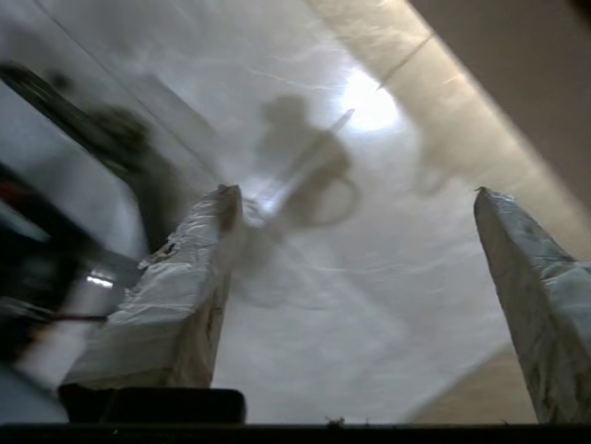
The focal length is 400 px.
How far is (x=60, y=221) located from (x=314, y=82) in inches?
16.64

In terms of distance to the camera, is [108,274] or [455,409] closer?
[108,274]

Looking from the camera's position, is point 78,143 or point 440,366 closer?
point 78,143

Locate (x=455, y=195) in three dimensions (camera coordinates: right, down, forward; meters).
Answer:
(0.280, -0.047, 0.673)

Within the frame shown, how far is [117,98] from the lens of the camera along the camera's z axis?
0.710 meters

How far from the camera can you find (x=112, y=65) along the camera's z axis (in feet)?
2.285

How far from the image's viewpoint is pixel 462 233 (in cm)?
69.0

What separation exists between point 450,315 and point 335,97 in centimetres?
45.4

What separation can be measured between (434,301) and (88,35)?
765 mm

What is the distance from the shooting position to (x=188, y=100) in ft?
2.269

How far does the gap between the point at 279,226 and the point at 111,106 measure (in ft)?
1.174

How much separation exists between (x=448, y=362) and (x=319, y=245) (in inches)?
13.88

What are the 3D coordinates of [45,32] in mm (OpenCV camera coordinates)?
(-420, -318, 700)

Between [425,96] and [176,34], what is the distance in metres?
0.420

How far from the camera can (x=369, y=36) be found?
24.37 inches

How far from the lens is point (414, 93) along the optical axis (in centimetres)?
63.6

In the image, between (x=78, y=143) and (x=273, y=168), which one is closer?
(x=78, y=143)

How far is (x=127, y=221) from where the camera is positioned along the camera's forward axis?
522 millimetres

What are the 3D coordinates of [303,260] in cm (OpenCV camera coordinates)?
(1.6, 7.2, 74.4)

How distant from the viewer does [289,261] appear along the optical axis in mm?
748

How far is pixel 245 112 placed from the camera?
26.83 inches
